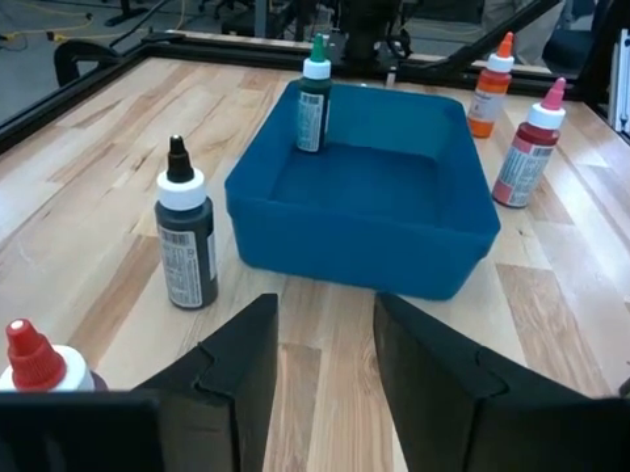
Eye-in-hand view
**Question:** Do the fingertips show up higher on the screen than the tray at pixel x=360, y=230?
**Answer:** Nope.

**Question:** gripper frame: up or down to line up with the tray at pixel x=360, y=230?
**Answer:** Down.

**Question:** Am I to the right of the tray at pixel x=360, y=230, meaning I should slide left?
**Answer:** Nope.

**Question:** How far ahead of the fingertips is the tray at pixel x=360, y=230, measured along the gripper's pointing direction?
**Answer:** 0.17 m.

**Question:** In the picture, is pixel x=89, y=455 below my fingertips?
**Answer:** Yep.

